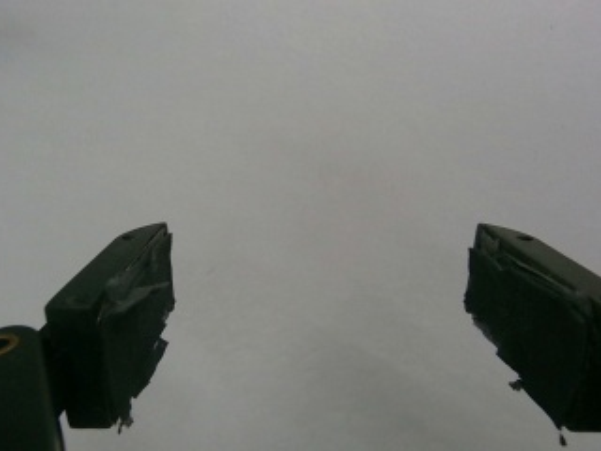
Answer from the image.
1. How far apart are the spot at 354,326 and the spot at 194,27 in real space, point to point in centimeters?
23.0 centimetres.
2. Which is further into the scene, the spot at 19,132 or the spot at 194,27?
The spot at 194,27.
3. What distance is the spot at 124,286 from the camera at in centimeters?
7.3 centimetres.
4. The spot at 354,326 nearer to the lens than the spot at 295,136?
Yes.
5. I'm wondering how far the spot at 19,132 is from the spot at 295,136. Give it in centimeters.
16.0 centimetres.
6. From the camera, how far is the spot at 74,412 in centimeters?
6.7 centimetres.
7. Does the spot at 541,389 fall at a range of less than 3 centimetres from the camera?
No.
